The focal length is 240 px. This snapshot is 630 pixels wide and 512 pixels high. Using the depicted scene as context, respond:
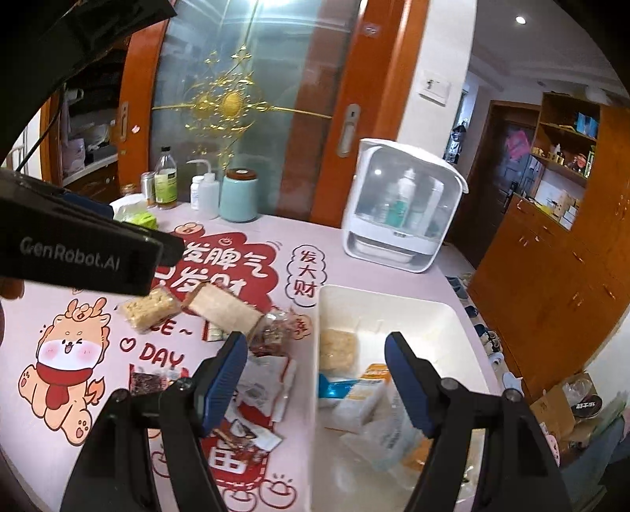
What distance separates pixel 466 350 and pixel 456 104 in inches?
26.38

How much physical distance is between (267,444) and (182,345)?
192mm

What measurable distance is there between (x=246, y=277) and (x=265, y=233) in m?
0.195

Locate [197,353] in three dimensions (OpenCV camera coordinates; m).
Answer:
(-0.174, 0.121, 0.309)

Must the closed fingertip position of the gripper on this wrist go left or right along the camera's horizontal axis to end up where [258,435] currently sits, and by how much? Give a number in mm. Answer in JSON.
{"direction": "left", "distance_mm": 68}

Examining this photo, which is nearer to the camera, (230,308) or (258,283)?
(230,308)

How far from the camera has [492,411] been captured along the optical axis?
0.200ft

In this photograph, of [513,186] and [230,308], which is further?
[513,186]

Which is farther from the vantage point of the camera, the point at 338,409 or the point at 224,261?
the point at 224,261

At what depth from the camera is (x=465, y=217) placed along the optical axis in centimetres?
280.9

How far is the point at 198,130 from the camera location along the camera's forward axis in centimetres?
60.2

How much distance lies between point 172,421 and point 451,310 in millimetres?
423

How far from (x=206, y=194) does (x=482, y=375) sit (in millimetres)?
731

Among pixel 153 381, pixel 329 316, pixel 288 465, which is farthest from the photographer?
pixel 329 316

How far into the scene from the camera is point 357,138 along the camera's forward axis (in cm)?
60.1

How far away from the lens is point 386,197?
0.542 metres

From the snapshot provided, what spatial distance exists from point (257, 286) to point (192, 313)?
0.139m

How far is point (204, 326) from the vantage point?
0.351 metres

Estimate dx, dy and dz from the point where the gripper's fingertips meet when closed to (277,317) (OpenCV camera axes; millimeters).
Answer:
(-62, 37, 247)

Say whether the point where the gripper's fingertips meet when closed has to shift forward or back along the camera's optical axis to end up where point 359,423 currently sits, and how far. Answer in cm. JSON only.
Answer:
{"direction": "forward", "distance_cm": 9.9}

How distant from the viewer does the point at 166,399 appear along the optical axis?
65 millimetres

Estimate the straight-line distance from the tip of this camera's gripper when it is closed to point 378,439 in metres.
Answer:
0.197

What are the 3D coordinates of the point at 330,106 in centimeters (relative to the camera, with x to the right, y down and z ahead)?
(4.3, -46.5, 56.7)

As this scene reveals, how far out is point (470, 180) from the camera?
2536 mm

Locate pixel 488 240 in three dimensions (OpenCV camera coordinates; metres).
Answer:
(2.061, -0.368, 2.329)

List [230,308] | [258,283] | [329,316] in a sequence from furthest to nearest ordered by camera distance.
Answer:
[258,283]
[329,316]
[230,308]

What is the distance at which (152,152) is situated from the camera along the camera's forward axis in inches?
24.48
